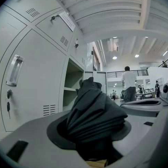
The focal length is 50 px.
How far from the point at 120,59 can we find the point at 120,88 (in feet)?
10.898

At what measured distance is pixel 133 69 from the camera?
4.055 meters

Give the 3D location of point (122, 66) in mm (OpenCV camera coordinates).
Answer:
(4187, -1887, 4652)

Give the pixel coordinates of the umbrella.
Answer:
(94, 114)

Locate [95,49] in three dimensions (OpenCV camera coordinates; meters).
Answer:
(0.862, -2.792, 3.677)

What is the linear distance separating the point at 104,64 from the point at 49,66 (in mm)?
6294

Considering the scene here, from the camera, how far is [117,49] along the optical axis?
135.90 inches

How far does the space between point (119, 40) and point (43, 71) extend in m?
5.414

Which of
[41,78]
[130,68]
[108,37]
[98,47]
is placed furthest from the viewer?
[130,68]

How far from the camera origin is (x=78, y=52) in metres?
0.461

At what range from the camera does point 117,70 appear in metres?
4.859

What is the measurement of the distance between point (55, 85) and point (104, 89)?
0.429 metres

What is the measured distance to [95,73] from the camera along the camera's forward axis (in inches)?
21.10

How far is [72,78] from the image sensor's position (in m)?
0.683

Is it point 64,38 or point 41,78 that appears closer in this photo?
point 41,78

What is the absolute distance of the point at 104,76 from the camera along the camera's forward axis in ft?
1.728

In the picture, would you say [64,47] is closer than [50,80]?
No

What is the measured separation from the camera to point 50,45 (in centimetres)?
21.6
